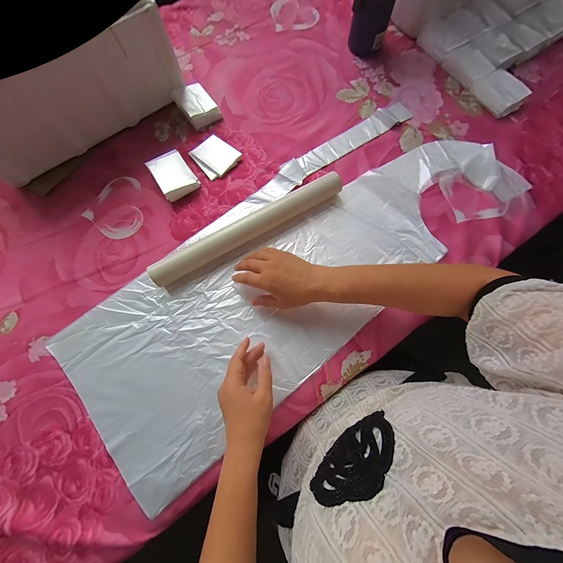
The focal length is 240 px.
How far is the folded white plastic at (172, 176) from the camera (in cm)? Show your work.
Edge pixels: (161, 155), (186, 195)
True size ≈ 9.0 cm
Size in pixels = sqrt((186 - 161)^2 + (195 - 155)^2) = 47 px
Distance = focal length * true size / size in pixels = 240 * 9.0 / 47 = 46.0 cm
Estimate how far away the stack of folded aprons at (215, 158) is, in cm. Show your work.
Edge pixels: (207, 177), (238, 150)
True size ≈ 8.1 cm
Size in pixels = sqrt((238 - 207)^2 + (177 - 150)^2) = 41 px
Distance = focal length * true size / size in pixels = 240 * 8.1 / 41 = 47.4 cm
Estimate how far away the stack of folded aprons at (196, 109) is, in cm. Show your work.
Edge pixels: (183, 86), (211, 124)
True size ≈ 9.9 cm
Size in pixels = sqrt((211 - 183)^2 + (124 - 86)^2) = 47 px
Distance = focal length * true size / size in pixels = 240 * 9.9 / 47 = 50.6 cm
